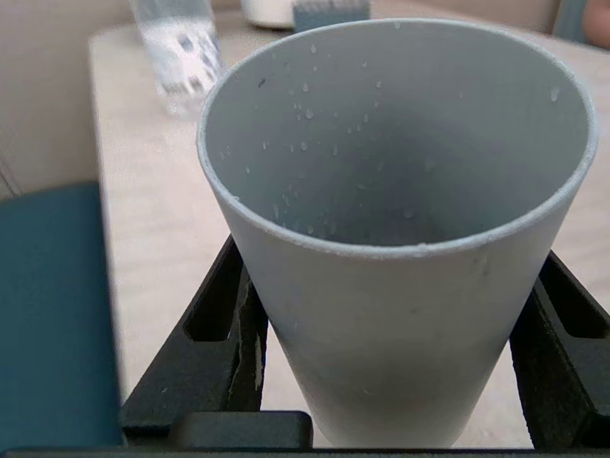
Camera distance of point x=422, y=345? roughly 7.6 centimeters
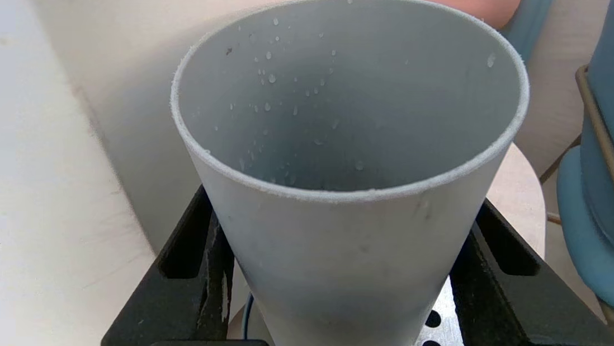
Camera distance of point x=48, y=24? roughly 7.3 centimeters
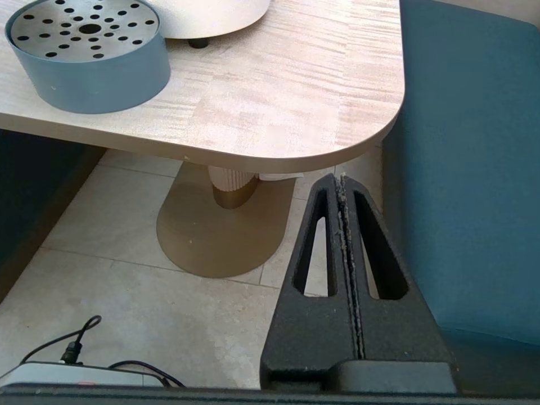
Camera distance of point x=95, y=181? roughly 122.1 centimeters
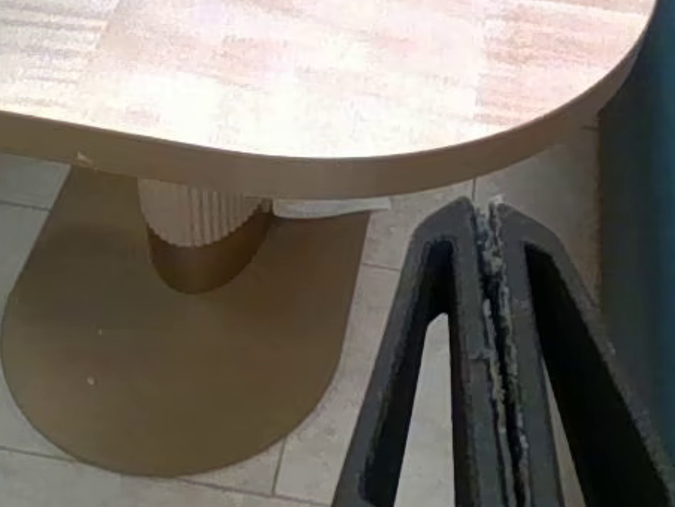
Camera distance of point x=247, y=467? roughly 103.5 centimeters
